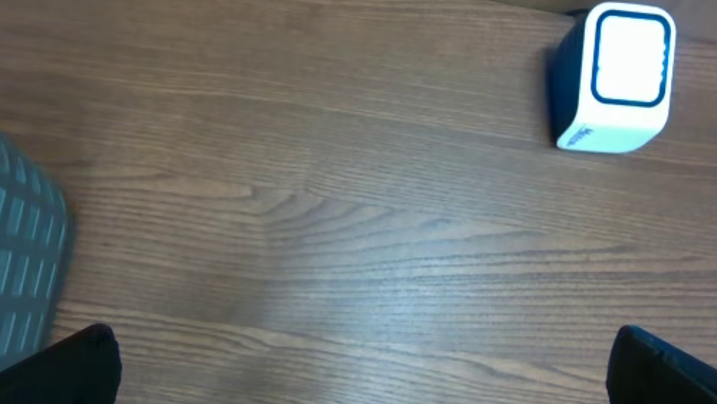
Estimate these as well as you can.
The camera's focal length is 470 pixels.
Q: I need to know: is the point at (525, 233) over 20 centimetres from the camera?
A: Yes
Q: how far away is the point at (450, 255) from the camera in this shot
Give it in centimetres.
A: 43.7 centimetres
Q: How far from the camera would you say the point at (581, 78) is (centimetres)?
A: 42.3 centimetres
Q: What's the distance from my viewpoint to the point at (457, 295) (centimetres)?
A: 42.8 centimetres
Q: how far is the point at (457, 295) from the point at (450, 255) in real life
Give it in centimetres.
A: 3.7 centimetres
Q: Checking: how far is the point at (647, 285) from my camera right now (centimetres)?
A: 45.0 centimetres
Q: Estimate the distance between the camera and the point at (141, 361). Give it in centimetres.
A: 38.6 centimetres
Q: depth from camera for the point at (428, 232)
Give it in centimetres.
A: 44.0 centimetres
